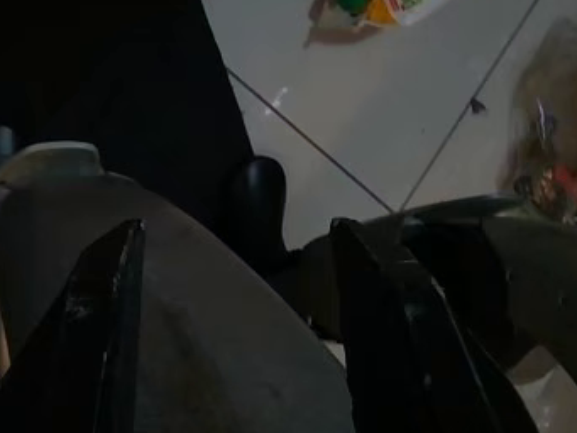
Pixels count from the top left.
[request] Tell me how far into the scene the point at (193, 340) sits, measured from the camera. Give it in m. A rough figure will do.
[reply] About 0.14 meters.
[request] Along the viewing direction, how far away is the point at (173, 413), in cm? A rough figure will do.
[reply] Roughly 12 centimeters from the viewpoint.
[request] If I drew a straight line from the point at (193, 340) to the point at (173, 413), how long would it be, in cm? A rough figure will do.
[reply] Around 2 centimeters.
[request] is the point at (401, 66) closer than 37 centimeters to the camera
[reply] No.
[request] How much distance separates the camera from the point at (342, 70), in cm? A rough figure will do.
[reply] Maybe 74 centimeters.
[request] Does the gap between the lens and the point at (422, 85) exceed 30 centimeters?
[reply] Yes.
